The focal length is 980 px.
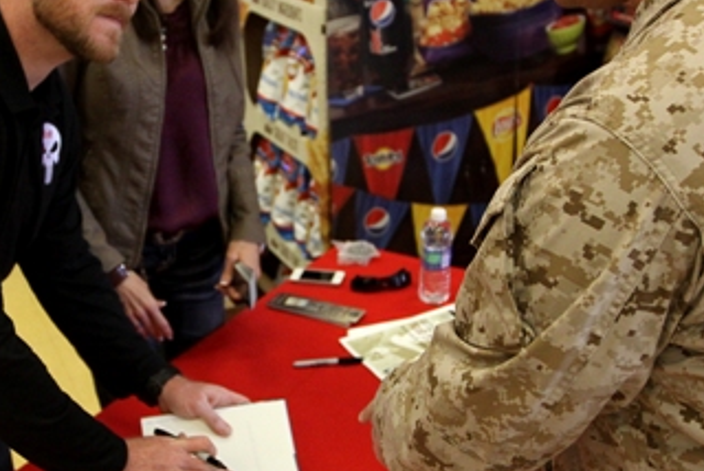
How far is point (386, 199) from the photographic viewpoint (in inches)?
140

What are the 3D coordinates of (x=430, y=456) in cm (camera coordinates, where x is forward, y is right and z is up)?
(106, 8, -24)

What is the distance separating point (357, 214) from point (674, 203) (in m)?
2.78

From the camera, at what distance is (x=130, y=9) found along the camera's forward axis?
1.47 metres

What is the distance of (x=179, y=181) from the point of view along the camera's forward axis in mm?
2214

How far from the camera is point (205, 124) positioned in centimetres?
221

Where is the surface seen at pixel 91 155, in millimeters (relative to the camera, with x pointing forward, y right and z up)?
(2070, -562, 173)

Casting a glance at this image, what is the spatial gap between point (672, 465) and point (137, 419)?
1031 mm

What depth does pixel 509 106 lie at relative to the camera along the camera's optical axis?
3.45 metres

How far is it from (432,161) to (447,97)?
233 mm

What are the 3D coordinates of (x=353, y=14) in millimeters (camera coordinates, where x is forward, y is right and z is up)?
(3259, 0, 732)

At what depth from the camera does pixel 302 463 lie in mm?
1618

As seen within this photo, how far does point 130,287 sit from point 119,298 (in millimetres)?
104

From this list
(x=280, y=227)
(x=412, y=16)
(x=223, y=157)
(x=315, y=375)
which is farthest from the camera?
(x=280, y=227)

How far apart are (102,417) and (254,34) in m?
2.50

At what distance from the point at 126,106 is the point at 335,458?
0.87 m

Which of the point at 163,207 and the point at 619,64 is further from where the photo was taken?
the point at 163,207

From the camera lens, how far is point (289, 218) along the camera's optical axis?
12.9 ft

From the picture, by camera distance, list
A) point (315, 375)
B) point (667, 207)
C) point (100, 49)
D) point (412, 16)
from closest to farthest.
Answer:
1. point (667, 207)
2. point (100, 49)
3. point (315, 375)
4. point (412, 16)

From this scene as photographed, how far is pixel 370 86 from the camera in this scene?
3.36m

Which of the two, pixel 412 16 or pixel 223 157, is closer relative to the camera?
pixel 223 157

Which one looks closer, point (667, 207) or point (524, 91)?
point (667, 207)

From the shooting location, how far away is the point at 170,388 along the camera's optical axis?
1.70m
